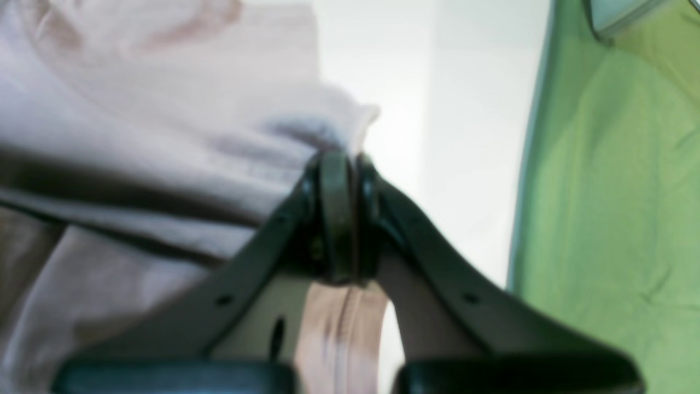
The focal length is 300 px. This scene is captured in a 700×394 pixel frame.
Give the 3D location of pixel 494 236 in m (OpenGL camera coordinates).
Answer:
(0.112, -0.031, -0.234)

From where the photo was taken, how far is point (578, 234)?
0.252m

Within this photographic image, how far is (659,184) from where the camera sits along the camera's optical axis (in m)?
0.289

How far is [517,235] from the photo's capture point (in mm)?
239

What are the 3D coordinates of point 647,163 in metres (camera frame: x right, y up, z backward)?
(0.290, 0.033, -0.289)

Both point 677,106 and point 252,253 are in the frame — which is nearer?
point 252,253

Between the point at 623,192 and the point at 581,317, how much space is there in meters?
0.126

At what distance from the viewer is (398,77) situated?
0.791ft

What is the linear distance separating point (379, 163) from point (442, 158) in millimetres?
53

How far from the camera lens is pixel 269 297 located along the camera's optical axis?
0.065 meters

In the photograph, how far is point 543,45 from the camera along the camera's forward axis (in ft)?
0.938

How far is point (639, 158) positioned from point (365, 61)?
11.07 inches

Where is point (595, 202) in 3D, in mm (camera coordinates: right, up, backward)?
(216, -4, -263)

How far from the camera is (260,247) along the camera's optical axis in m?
0.074

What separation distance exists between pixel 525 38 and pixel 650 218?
0.207 metres

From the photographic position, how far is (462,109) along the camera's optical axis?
25.0 cm

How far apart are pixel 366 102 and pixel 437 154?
0.069 metres

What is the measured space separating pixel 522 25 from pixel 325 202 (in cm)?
30.8

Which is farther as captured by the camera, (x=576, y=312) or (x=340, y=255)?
(x=576, y=312)

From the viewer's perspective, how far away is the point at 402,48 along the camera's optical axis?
247mm
